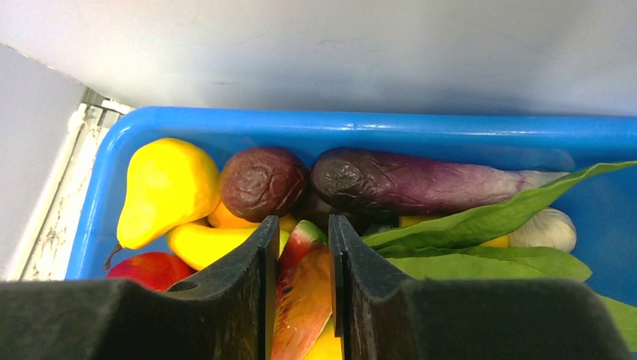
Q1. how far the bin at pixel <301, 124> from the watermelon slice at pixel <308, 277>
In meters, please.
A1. 0.108

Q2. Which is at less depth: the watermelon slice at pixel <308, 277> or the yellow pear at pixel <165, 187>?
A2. watermelon slice

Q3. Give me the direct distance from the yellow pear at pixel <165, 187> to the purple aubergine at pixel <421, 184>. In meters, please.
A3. 0.175

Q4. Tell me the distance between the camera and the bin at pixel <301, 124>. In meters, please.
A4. 0.213

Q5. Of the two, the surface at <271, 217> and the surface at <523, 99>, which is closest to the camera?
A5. surface at <271, 217>

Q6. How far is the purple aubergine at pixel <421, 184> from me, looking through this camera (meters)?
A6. 0.201

